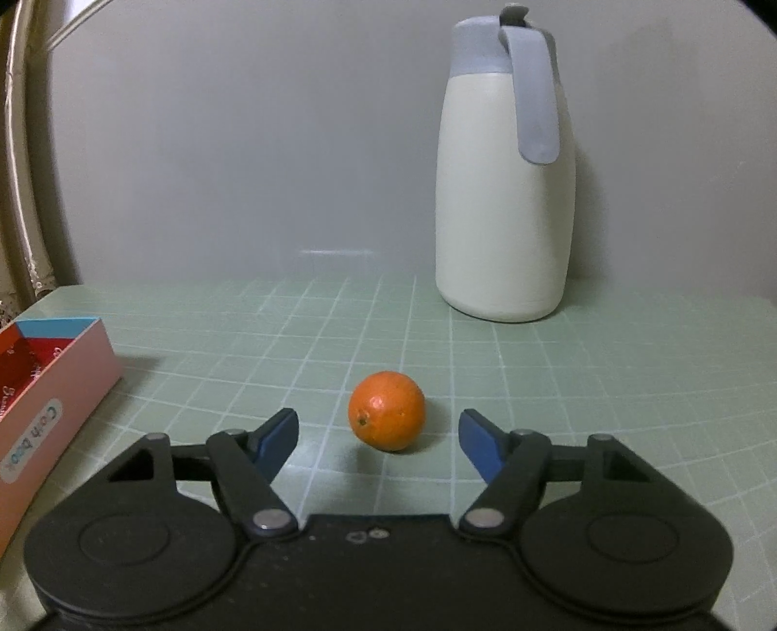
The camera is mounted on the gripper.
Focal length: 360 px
Query: Suppose the loose orange at (386, 410) gets towed away from the green worktop at (607, 369). Which side of the loose orange at (386, 410) is at the back, right or left?
Result: right
Query: To give the white jug at (505, 194) more sideways clearance from the loose orange at (386, 410), which way should the white jug at (505, 194) be slid in the image, left or right?
Result: right
Query: After a quarter turn to the right, which edge would the green worktop at (607, 369) be closer to, the bottom or top?
Result: bottom
